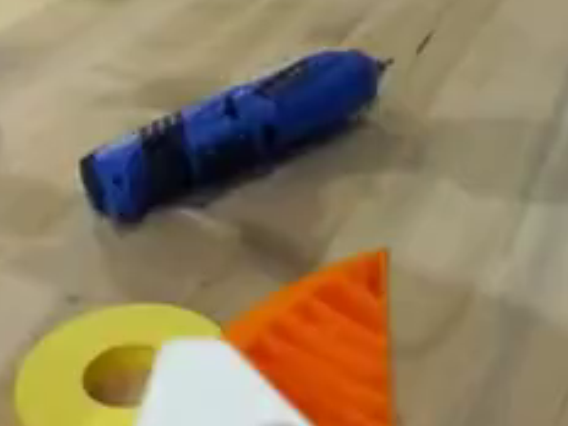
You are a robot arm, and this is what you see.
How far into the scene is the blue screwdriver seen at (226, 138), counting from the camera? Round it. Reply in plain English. The blue screwdriver seen at (226, 138) appears at a camera distance of 0.50 m.
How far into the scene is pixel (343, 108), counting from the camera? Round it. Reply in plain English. Pixel (343, 108) appears at a camera distance of 0.55 m.
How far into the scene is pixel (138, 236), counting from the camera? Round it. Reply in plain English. Pixel (138, 236) appears at a camera distance of 0.48 m.
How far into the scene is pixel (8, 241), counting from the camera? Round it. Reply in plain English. Pixel (8, 241) appears at a camera distance of 0.47 m.
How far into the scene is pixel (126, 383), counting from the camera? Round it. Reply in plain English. Pixel (126, 383) appears at a camera distance of 0.39 m.
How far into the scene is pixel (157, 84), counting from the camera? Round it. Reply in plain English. Pixel (157, 84) appears at a camera distance of 0.62 m.
